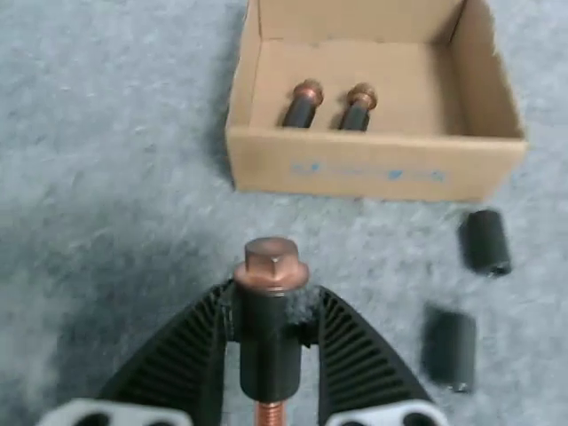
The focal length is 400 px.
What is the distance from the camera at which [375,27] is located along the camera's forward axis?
1.001ft

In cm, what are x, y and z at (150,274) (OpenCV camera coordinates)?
(-7.7, 3.3, 21.5)

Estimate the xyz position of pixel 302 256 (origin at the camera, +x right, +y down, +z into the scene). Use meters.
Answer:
(0.005, 0.024, 0.221)

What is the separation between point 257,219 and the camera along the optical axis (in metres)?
0.234

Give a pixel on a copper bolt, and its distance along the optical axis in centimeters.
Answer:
[271,264], 10.4 centimeters

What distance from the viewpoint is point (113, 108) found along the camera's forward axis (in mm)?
280

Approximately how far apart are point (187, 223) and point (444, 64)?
22.2 centimetres

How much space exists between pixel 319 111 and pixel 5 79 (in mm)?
235

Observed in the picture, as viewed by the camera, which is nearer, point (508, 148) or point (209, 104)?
point (508, 148)

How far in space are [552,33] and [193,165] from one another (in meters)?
0.308

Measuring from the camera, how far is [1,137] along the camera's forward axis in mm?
266

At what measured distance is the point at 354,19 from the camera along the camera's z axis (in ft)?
0.986

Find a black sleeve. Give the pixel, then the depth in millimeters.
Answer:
(264, 341), 107 millimeters

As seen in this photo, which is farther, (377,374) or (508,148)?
(508,148)

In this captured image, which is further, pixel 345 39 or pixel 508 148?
pixel 345 39

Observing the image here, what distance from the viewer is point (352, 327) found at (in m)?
0.102

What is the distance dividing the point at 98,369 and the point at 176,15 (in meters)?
0.282

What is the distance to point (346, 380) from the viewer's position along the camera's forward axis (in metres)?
0.086

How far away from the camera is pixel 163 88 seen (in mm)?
292
